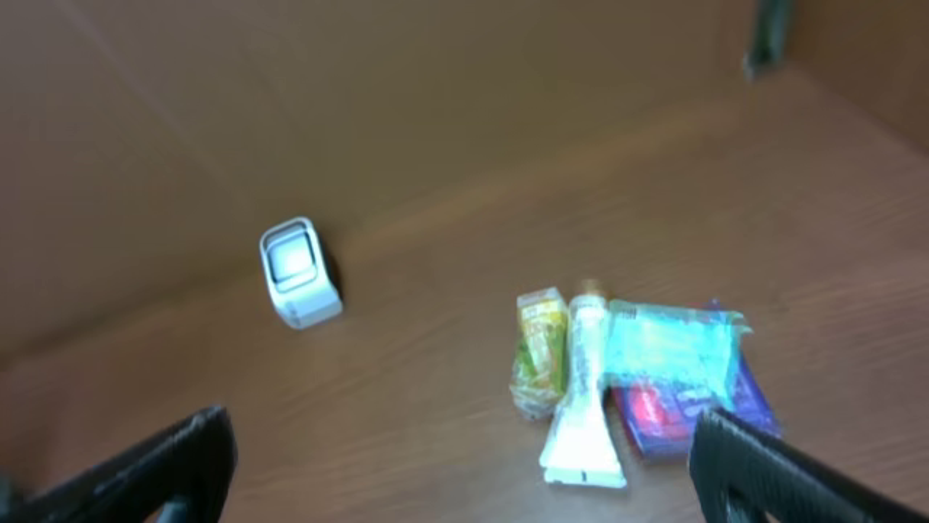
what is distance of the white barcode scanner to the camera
Close to 67.1 cm.

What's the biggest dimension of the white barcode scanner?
Best guess, 16.0 cm.

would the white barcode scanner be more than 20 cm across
nope

